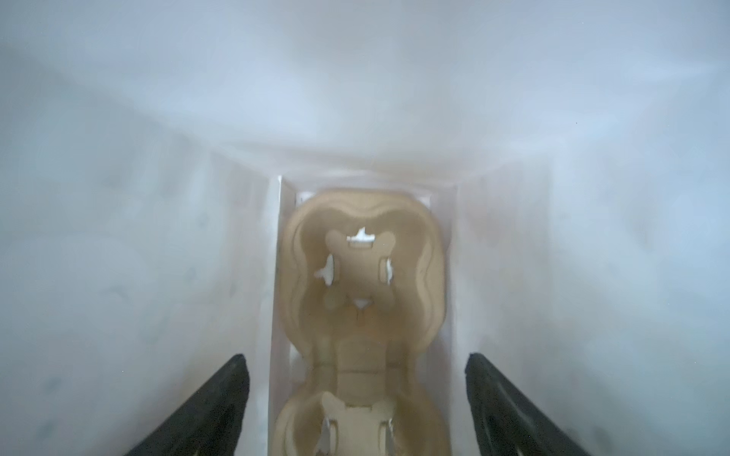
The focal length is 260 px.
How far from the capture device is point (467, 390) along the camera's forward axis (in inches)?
3.70

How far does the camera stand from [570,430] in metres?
0.105

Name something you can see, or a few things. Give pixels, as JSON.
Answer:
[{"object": "brown cup carrier", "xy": [363, 276]}]

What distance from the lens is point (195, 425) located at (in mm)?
65

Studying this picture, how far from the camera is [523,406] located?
0.067 meters

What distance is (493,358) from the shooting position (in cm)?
14.1

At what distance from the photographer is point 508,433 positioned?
70 millimetres

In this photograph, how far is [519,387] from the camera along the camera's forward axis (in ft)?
0.412
